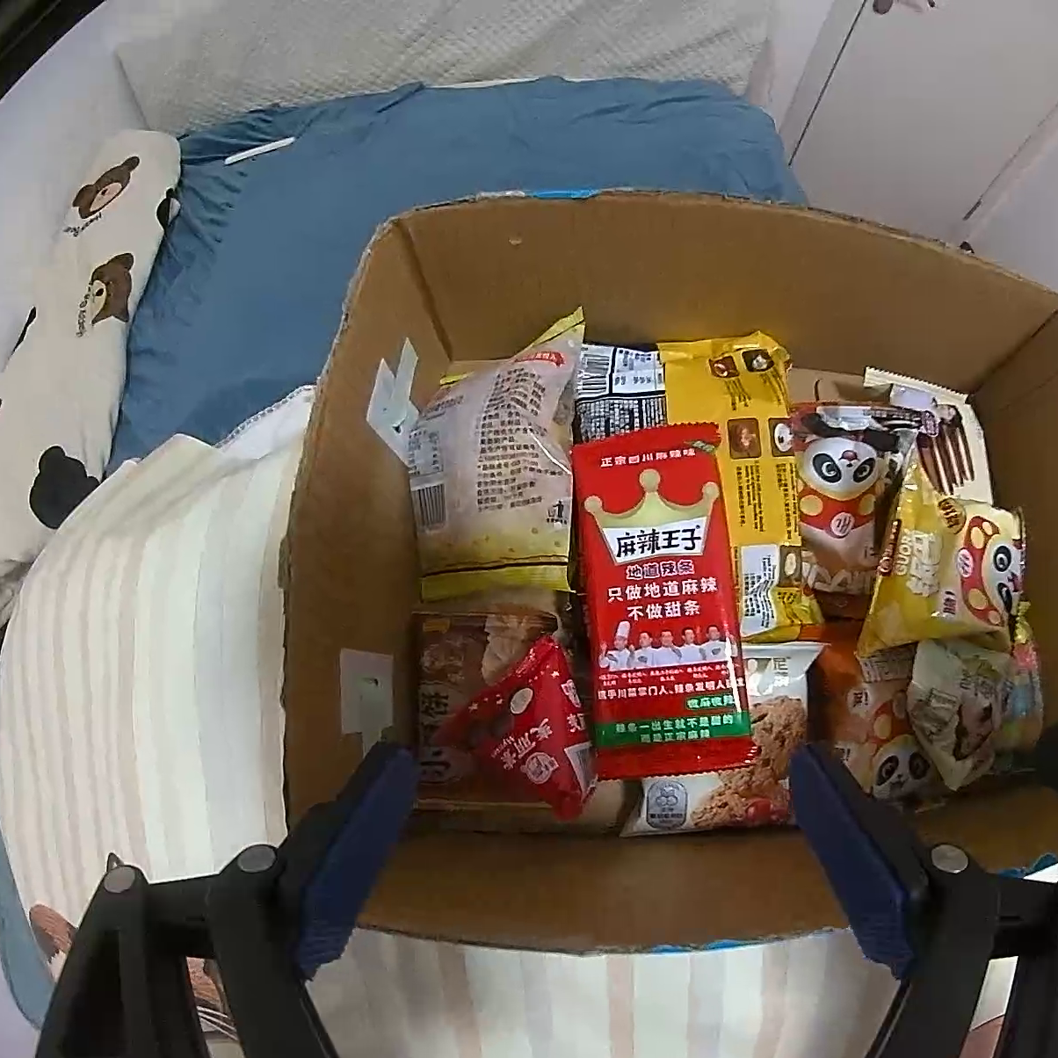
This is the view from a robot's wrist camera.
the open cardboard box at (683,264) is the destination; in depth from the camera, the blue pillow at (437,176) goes closer
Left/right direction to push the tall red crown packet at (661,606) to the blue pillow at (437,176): left.
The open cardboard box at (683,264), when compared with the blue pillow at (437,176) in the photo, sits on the right.
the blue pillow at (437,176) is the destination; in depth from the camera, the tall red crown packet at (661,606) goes farther
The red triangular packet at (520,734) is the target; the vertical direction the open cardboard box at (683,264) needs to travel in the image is down.
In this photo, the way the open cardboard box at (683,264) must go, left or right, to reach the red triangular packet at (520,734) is left.
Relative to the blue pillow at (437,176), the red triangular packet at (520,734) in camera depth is closer.
